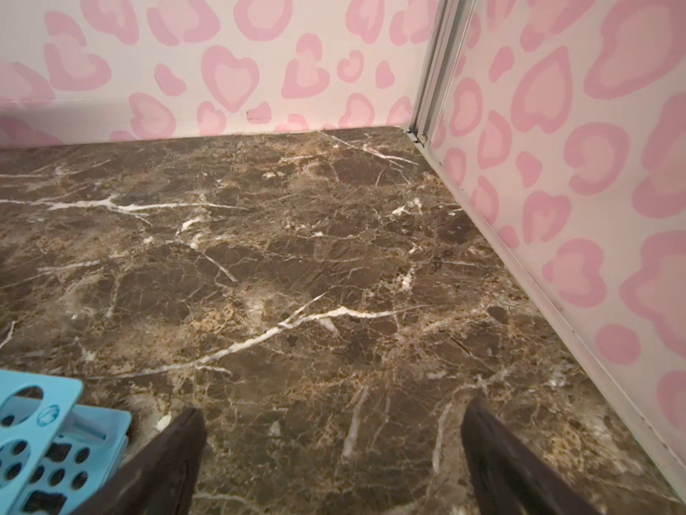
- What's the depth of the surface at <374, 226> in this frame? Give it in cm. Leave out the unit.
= 30.1
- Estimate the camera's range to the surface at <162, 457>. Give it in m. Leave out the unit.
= 0.072
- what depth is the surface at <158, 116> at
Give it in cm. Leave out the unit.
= 39.1
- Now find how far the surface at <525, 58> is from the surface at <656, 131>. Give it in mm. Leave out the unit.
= 153
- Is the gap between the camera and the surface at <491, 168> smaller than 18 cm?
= No
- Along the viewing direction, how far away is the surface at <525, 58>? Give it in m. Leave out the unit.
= 0.324
